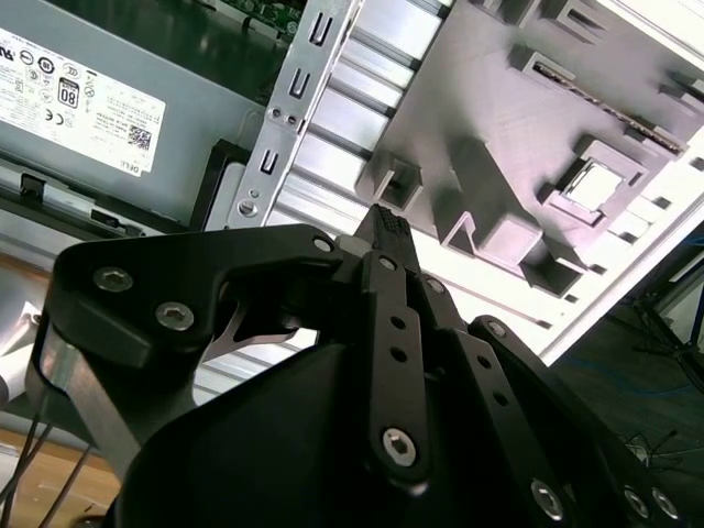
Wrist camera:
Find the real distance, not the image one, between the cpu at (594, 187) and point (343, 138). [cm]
~21.1 cm
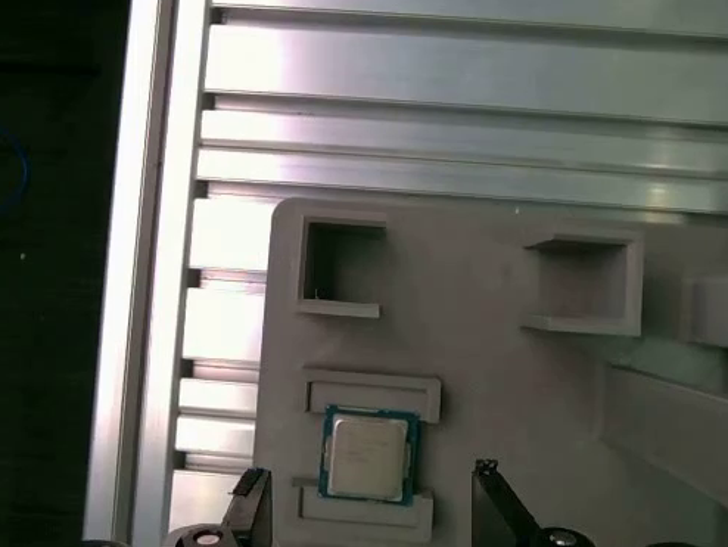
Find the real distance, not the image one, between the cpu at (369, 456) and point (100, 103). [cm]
~109.5 cm
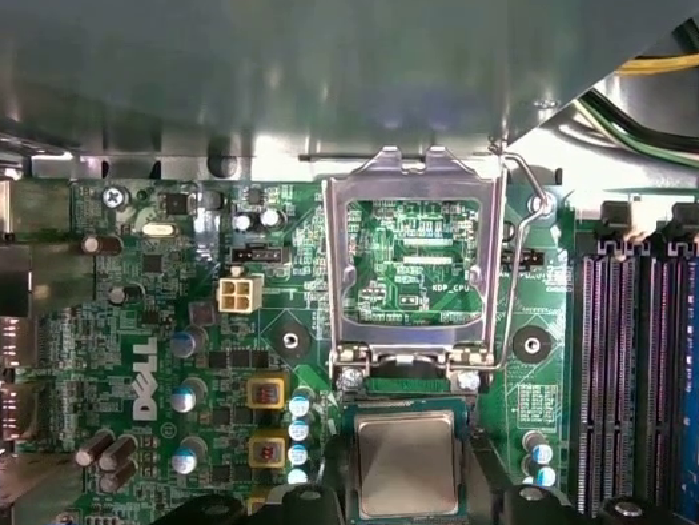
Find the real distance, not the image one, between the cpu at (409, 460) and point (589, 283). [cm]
~7.6 cm
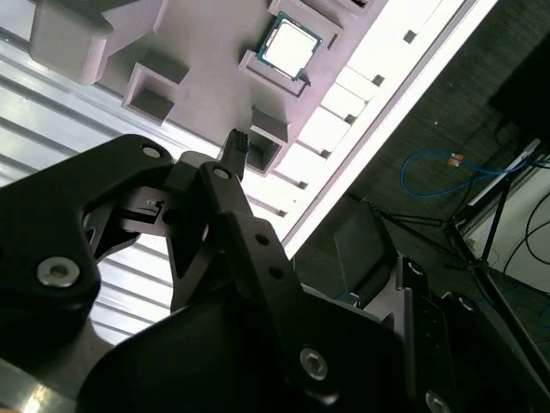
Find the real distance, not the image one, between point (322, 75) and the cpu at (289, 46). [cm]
~4.0 cm
